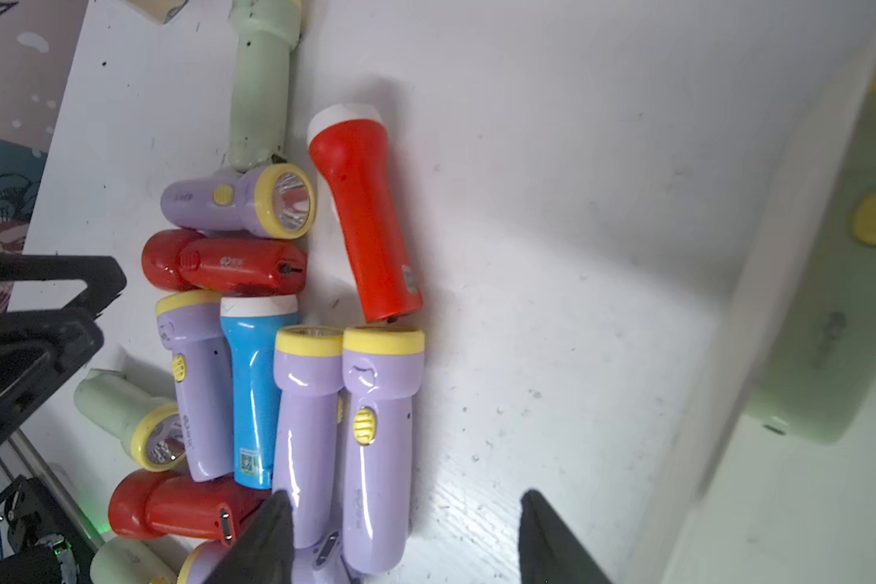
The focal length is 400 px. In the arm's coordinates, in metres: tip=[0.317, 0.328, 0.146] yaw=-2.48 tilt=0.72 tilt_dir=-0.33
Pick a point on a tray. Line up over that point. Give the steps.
Tray: pixel (848, 537)
Going straight down, the gripper lands at: (515, 414)
Error right in the image ≈ 0.127 m
Error up in the image ≈ -0.033 m
Image right, in the arm's axes = (cos(yaw), sin(yaw)) = (cos(-2.48), sin(-2.48)) = (-0.789, -0.614)
Image up, in the arm's axes = (-sin(yaw), cos(yaw)) = (0.614, -0.789)
Move = error right × image right + error up × image up = 0.127 × (-0.789, -0.614) + (-0.033) × (0.614, -0.789) = (-0.120, -0.052) m
Goal = tip + move = (0.317, 0.328) + (-0.120, -0.052) = (0.197, 0.276) m
Length of the move = √((-0.120)² + (-0.052)²) = 0.131 m
Lined up to begin with (within 0.02 m)? 0.131 ≥ 0.02, so no
